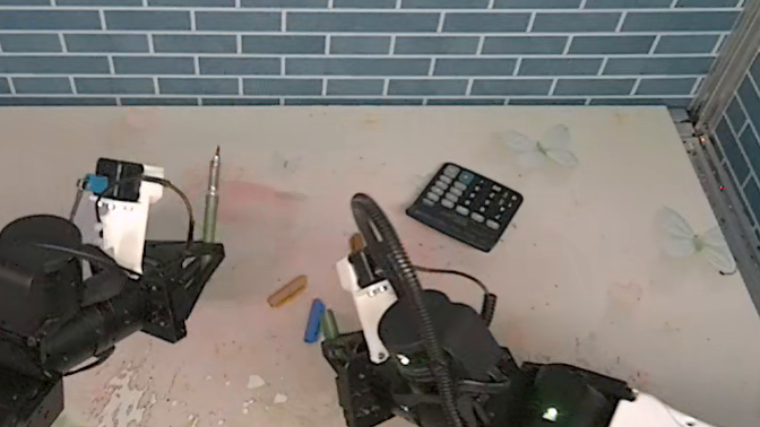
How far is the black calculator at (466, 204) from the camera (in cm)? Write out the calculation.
Edge pixels: (424, 184), (507, 225)
Physical size ≈ 12.1 cm
Size in pixels = √((507 − 424)² + (225 − 184)²) = 93 px
Focal length ≈ 830 px
Depth = focal length × physical size / size in pixels = 830 × 12.1 / 93 = 108.0 cm
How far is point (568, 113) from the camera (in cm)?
124.8
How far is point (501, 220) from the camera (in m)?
1.09
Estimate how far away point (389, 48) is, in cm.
118.5
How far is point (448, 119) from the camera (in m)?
1.24
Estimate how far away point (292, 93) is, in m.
1.25
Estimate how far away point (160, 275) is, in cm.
64.3
